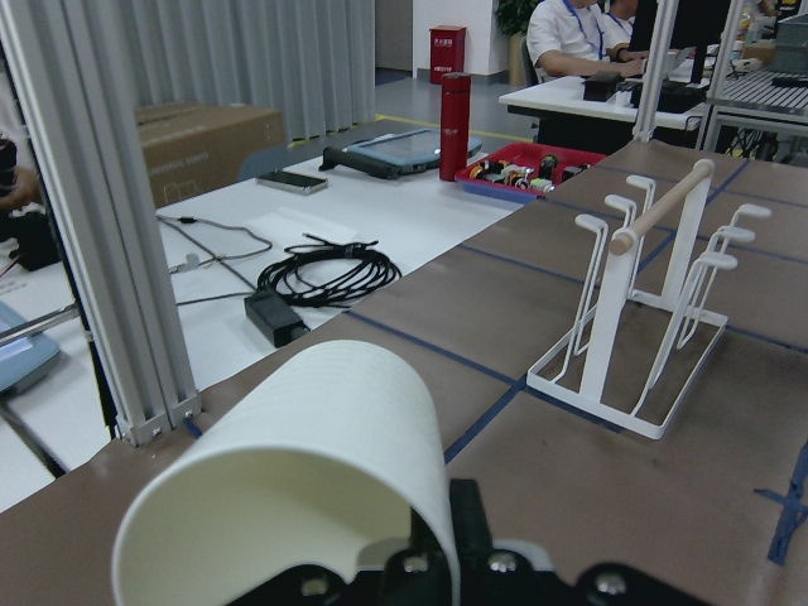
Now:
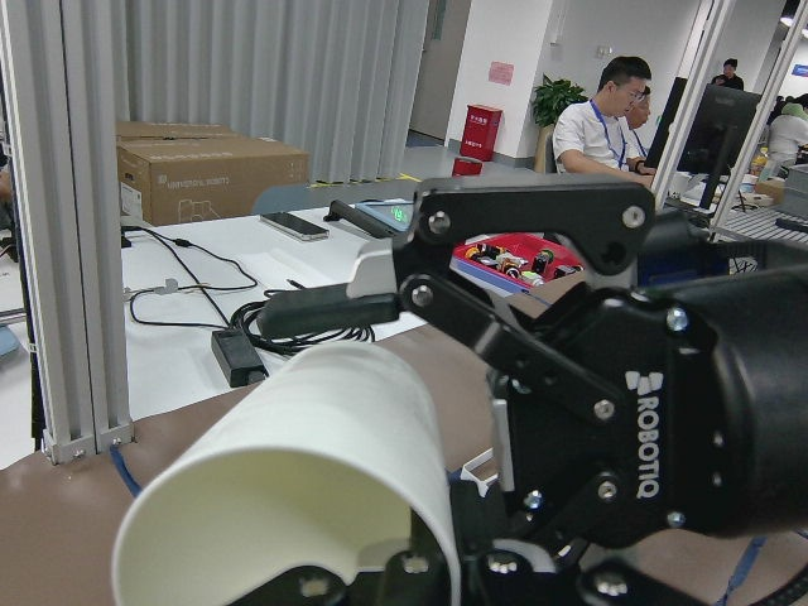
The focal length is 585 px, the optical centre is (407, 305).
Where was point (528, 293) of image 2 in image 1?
[545, 199]
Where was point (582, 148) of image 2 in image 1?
[559, 47]
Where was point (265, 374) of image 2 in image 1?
[306, 328]
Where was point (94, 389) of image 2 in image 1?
[157, 367]
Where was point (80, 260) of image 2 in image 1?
[116, 239]
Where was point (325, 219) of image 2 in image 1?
[320, 168]
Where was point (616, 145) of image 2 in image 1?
[593, 37]
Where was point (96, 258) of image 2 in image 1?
[132, 233]
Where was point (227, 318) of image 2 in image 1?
[253, 284]
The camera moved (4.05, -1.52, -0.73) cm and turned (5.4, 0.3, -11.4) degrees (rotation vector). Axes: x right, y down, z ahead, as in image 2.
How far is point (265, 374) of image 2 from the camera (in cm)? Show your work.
Same point in image 1: (306, 328)
Lens distortion: small
With the camera's turn undone = (306, 328) rotated by (-5.4, -0.3, 11.4) degrees = (294, 362)
Disparity in x = 294 - 265 = 29 px
Pixels from centre = 294 - 407 = -113 px
Depth = (focal length · move right - pixels from centre · move ahead) / disparity = (585 · 4.05 - (-113) · (-0.73)) / 29 = (2369.25 - 82.49) / 29 = 2286.76 / 29 = 78.9 cm
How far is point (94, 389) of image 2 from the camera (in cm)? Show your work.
Same point in image 1: (157, 367)
Lens distortion: small
With the camera's turn undone = (157, 367) rotated by (-5.4, -0.3, 11.4) degrees = (138, 371)
Disparity in x = 138 - 94 = 44 px
Pixels from centre = 138 - 407 = -269 px
Depth = (focal length · move right - pixels from centre · move ahead) / disparity = (585 · 4.05 - (-269) · (-0.73)) / 44 = (2369.25 - 196.37) / 44 = 2172.88 / 44 = 49.4 cm
